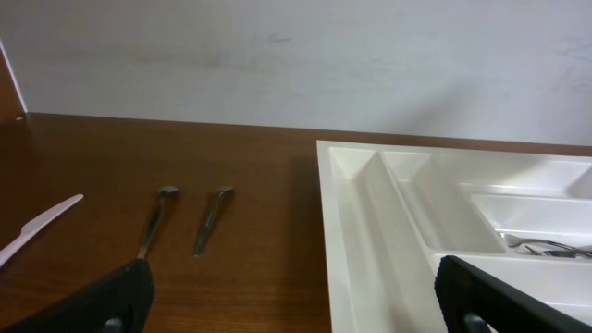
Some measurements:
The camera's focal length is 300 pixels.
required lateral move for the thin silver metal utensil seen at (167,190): left
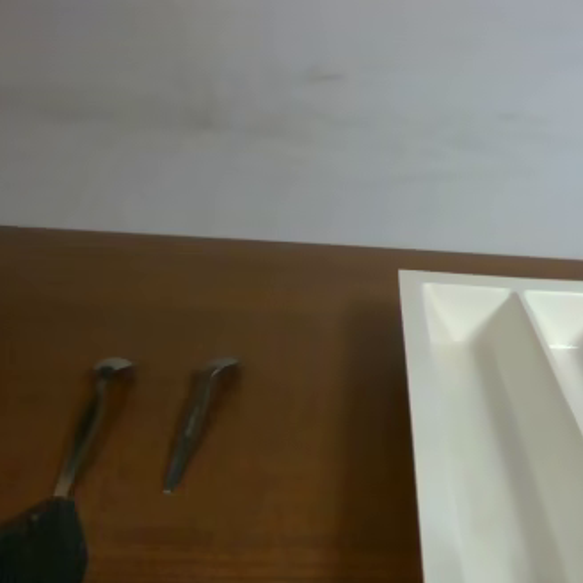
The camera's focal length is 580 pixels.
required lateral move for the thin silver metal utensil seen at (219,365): left
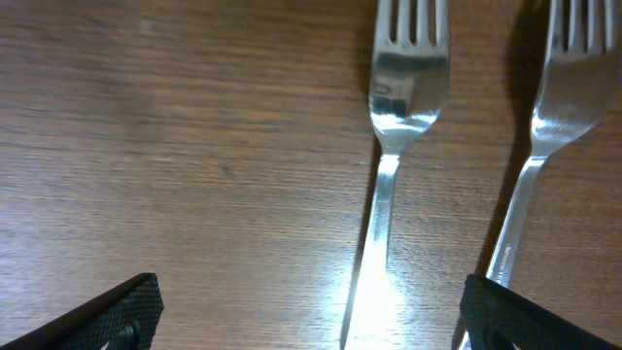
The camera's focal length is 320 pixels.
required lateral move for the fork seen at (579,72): right
